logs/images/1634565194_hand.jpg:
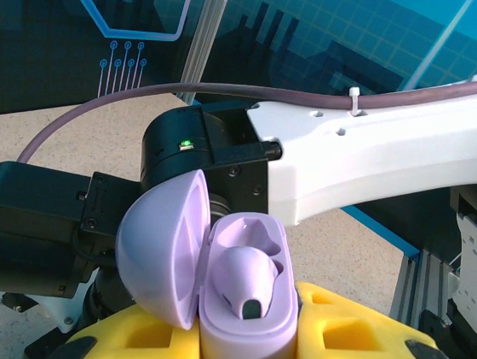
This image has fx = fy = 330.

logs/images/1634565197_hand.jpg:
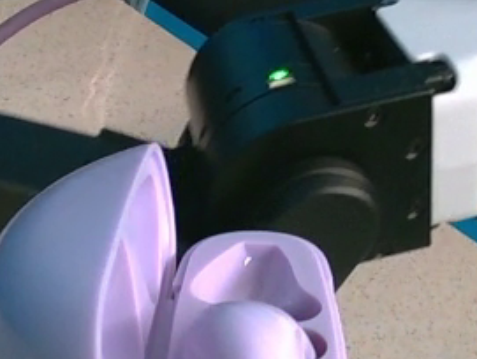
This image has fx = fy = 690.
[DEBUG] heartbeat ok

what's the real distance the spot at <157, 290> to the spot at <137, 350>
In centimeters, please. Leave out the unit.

1.0

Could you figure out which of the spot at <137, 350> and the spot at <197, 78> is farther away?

spot at <197, 78>

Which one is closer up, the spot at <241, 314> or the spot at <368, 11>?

spot at <241, 314>

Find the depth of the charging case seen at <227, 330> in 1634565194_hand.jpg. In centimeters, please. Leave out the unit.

6.5

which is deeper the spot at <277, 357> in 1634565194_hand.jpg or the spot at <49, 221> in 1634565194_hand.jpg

spot at <49, 221> in 1634565194_hand.jpg

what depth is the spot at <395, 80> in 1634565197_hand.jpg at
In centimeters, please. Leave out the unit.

18.2

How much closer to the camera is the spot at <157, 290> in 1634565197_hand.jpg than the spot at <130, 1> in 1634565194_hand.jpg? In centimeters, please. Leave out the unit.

57.1

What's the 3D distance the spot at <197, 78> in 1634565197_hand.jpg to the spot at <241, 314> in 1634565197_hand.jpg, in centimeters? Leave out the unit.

15.4

